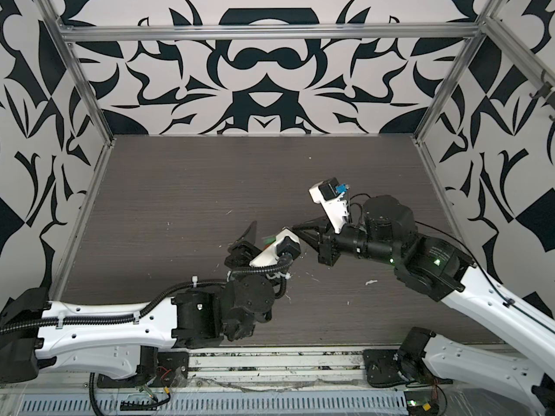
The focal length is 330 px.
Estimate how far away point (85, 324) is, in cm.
44.5
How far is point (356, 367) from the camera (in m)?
0.76
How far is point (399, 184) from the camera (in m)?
1.11
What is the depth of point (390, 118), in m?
1.21
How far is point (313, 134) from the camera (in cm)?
127.5
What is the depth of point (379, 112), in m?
1.20
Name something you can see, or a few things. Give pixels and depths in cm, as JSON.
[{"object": "small electronics board", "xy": [422, 407], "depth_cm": 71.0}, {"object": "aluminium base rail", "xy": [208, 367], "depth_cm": 76.3}, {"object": "white cable duct", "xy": [58, 402], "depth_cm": 71.4}]
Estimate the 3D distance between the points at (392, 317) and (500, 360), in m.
0.30
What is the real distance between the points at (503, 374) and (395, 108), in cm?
88.3
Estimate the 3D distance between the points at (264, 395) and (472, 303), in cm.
49.1
